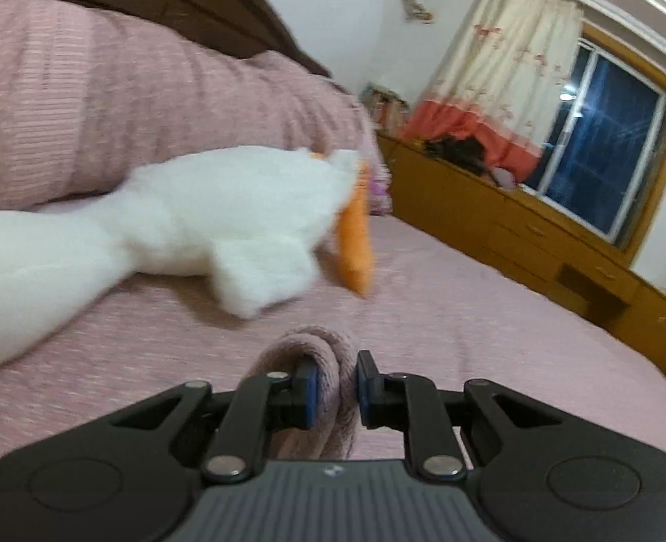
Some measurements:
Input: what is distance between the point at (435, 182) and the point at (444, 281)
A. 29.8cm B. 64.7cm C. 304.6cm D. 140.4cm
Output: D. 140.4cm
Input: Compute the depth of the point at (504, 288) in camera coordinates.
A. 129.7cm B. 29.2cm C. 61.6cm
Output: A. 129.7cm
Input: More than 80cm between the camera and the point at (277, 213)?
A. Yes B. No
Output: B. No
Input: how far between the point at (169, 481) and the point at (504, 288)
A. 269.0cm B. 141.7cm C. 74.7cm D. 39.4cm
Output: B. 141.7cm
